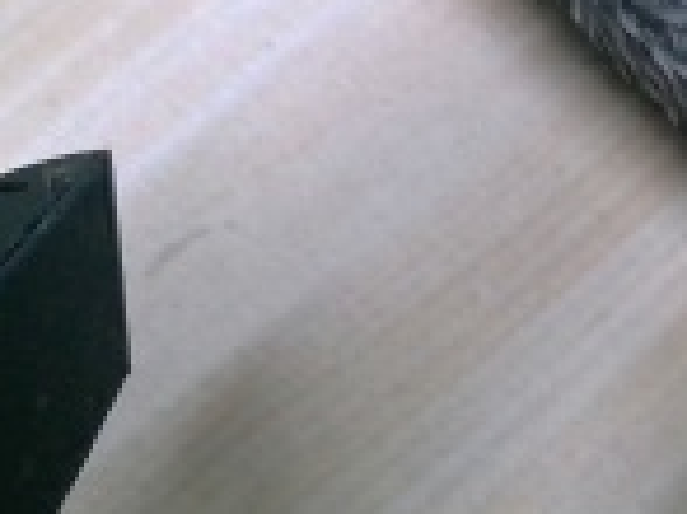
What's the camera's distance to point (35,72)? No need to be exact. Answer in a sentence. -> The camera depth at point (35,72) is 13 centimetres.
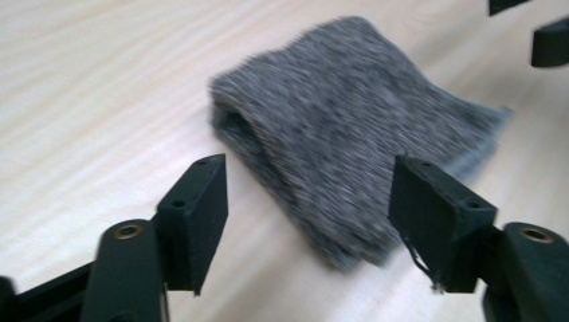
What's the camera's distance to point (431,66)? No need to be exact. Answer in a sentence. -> The camera depth at point (431,66) is 25 centimetres.
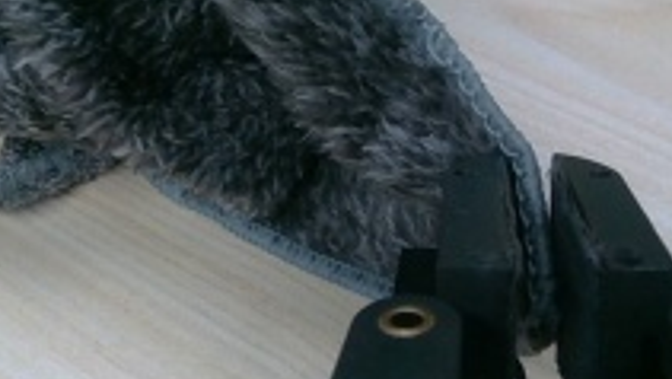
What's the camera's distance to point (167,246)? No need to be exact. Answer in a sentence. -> The camera depth at point (167,246) is 17 centimetres.
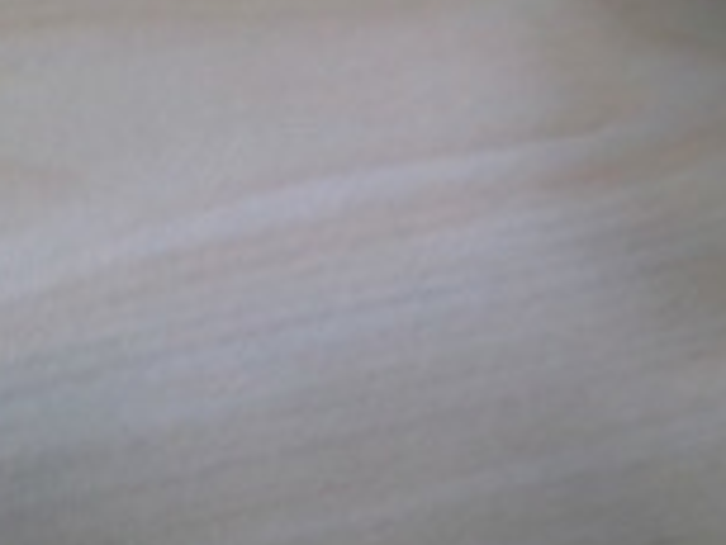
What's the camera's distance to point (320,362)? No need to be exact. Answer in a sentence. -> The camera depth at point (320,362) is 12 centimetres.
